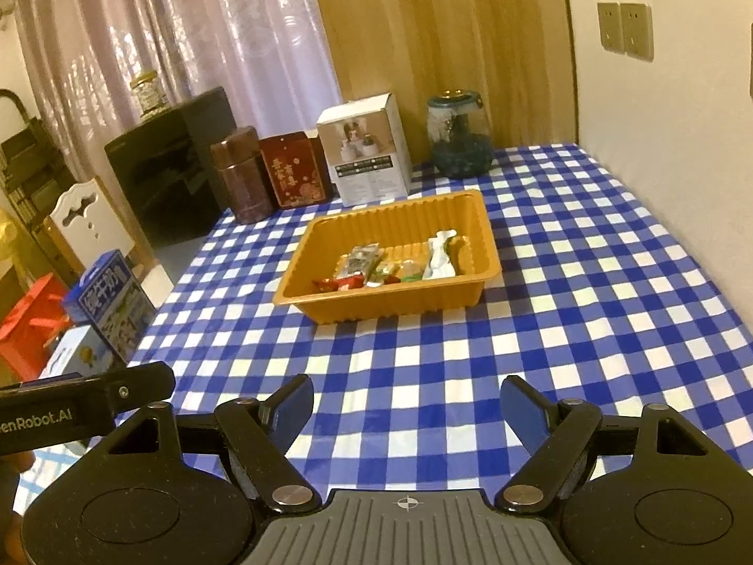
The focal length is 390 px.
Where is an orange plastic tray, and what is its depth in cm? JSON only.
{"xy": [403, 225], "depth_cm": 61.0}
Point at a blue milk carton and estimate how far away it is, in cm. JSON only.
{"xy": [108, 299], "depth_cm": 85.6}
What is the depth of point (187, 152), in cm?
89.1
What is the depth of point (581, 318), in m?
0.429
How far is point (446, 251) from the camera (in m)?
0.548
